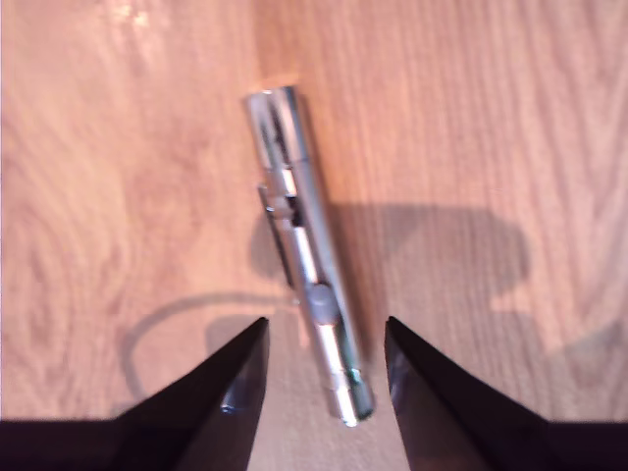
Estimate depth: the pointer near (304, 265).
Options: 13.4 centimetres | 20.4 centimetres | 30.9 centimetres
13.4 centimetres
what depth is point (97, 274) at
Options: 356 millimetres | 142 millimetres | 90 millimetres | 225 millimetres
142 millimetres
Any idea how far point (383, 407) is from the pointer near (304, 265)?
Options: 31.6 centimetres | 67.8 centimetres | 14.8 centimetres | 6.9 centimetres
6.9 centimetres
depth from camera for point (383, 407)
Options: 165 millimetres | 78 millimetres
165 millimetres
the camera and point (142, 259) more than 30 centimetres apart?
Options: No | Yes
No
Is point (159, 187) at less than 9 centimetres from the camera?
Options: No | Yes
No
